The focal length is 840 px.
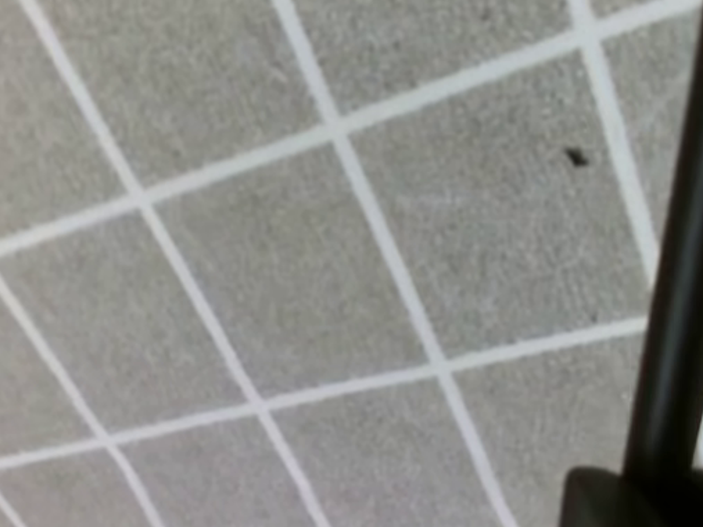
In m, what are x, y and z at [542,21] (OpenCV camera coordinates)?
(0.026, -0.033, 0.121)

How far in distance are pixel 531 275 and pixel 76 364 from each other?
3.69 inches

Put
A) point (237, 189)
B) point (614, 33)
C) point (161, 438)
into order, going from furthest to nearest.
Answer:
point (161, 438), point (237, 189), point (614, 33)

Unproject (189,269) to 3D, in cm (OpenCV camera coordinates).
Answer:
(-3.0, 0.1, 15.4)

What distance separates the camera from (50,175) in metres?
0.150

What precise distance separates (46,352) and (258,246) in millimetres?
57

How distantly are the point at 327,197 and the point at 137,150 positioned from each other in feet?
0.111

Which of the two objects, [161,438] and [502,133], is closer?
[502,133]

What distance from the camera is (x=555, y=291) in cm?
14.2

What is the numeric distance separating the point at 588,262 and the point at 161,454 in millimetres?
99

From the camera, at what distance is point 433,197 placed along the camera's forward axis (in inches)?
5.42

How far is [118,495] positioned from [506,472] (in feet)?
0.291

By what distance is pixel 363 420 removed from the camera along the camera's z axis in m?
0.164

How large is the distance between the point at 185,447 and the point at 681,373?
0.112 metres

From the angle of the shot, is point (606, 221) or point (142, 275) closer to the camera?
point (606, 221)

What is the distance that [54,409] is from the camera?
18.0cm

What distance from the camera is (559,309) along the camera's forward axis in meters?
0.143

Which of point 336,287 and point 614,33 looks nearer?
point 614,33

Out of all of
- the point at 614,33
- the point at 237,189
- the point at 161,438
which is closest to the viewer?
the point at 614,33

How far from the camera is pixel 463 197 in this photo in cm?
13.7

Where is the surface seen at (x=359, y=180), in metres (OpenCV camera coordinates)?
(0.001, -0.013, 0.139)

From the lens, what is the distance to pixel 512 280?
5.60 inches

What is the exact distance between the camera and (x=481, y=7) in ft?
0.400
